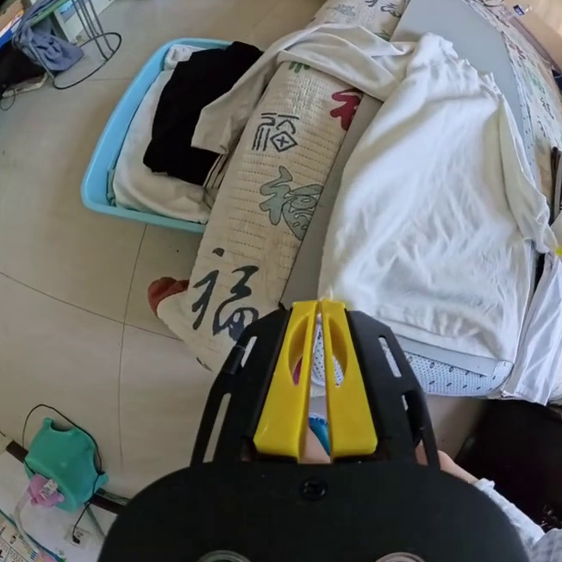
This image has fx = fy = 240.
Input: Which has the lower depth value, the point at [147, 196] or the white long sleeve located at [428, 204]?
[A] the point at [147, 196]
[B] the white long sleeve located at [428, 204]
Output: B
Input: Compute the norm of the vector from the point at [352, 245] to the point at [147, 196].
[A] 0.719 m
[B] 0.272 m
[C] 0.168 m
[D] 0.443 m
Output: D
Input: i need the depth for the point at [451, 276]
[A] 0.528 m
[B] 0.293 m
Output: B
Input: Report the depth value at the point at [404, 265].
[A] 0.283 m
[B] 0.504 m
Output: A
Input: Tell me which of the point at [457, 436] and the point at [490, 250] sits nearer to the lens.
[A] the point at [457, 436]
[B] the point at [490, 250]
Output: B
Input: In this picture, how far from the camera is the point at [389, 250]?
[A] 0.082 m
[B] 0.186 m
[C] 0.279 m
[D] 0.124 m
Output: C
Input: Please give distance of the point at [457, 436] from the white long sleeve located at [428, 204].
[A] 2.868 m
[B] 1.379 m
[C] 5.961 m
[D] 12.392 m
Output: B
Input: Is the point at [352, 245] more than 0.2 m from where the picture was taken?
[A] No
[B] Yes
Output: B
